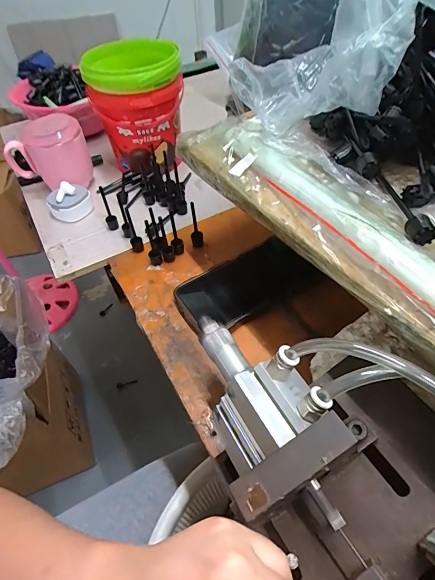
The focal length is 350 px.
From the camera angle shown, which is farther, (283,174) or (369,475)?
(283,174)

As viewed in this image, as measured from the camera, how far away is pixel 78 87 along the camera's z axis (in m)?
0.61

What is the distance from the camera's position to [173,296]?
38.6 centimetres

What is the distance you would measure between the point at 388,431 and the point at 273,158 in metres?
0.22

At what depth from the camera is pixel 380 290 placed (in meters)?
0.21

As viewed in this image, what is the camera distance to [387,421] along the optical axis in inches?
9.83

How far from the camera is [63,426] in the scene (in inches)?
31.40

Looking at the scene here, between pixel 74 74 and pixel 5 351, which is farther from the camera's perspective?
pixel 5 351

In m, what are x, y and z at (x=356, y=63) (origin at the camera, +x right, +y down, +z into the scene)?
(0.093, -0.152, 0.235)

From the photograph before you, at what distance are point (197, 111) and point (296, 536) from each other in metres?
0.81

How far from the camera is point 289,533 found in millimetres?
227

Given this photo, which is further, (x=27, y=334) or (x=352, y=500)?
(x=27, y=334)

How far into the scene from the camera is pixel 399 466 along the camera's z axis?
8.92 inches

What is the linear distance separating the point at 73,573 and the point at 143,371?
38.49 inches

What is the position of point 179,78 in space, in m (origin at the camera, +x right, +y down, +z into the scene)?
(-0.052, -0.285, 0.475)

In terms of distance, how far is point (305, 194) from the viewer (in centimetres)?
25.7

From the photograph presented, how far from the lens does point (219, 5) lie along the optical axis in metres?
1.48

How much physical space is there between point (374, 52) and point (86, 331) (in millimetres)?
1197

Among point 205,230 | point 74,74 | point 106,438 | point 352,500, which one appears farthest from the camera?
point 106,438

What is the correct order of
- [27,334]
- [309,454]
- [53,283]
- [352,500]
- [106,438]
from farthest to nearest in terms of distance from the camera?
[53,283] > [106,438] > [27,334] > [352,500] > [309,454]

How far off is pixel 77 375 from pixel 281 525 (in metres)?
1.01

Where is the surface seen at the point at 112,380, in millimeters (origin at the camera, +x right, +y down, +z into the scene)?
(-337, 290, 1126)

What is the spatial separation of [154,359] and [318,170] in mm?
956
